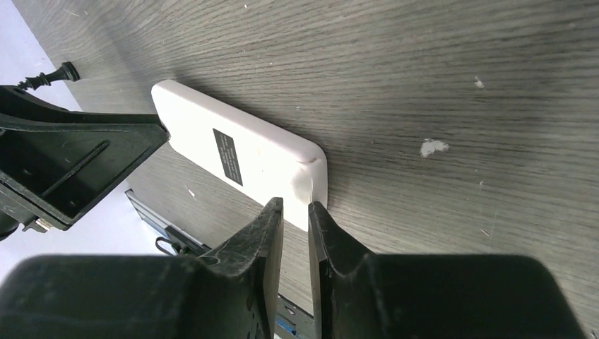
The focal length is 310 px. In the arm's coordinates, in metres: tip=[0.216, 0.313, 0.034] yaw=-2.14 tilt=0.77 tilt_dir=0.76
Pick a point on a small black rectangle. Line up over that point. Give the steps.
Small black rectangle: at (225, 144)
Going straight down, the gripper lands at: (301, 200)
Offset right in the picture ~ -0.054 m
Offset up in the picture ~ 0.009 m
Picture right, in the arm's axes = (cos(yaw), sin(yaw)) = (cos(-2.14), sin(-2.14)) = (-0.539, -0.842)
Picture up, in the arm's axes = (-sin(yaw), cos(yaw)) = (0.842, -0.539)
Move = offset right * picture right + offset up * picture up = -0.054 * (-0.539, -0.842) + 0.009 * (0.842, -0.539) = (0.037, 0.041) m
New position = tip + move = (0.216, 0.313) + (0.037, 0.041) = (0.253, 0.354) m
Distance to move = sqrt(0.037**2 + 0.041**2) = 0.055 m
Lined up before the move (within 0.02 m)? 0.055 >= 0.02, so no
